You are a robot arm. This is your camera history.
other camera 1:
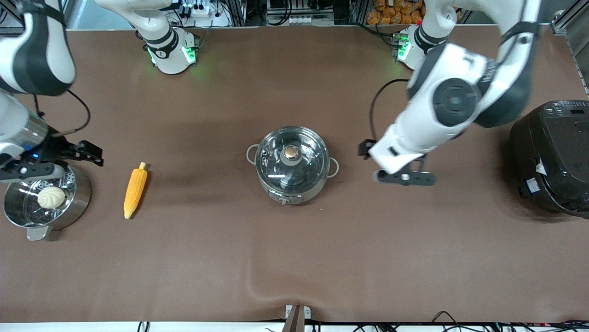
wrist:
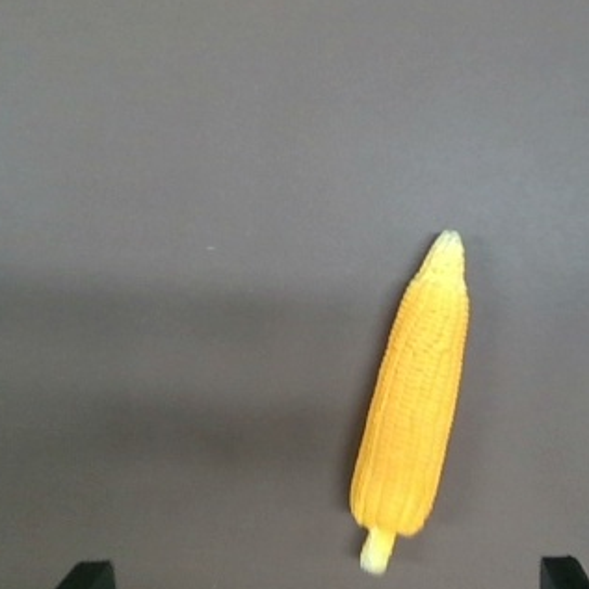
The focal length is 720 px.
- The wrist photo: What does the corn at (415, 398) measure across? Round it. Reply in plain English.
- 5 centimetres
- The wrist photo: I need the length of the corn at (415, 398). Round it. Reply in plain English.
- 20 centimetres.
